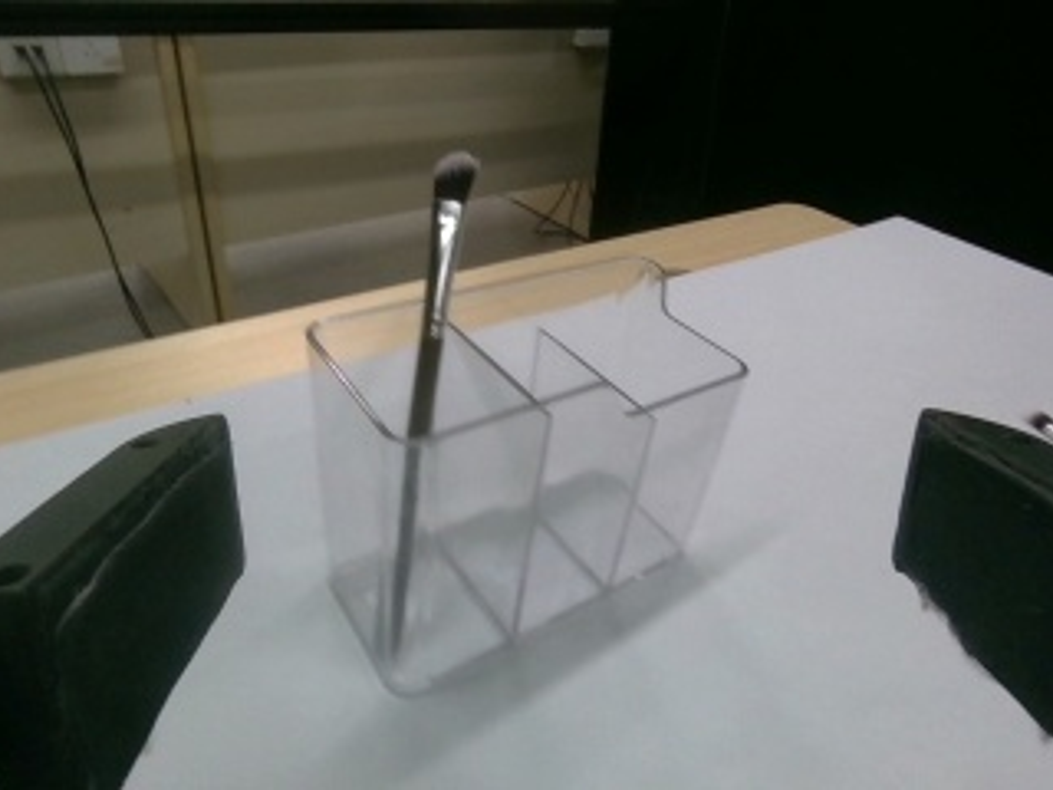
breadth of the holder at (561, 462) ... 0.132m
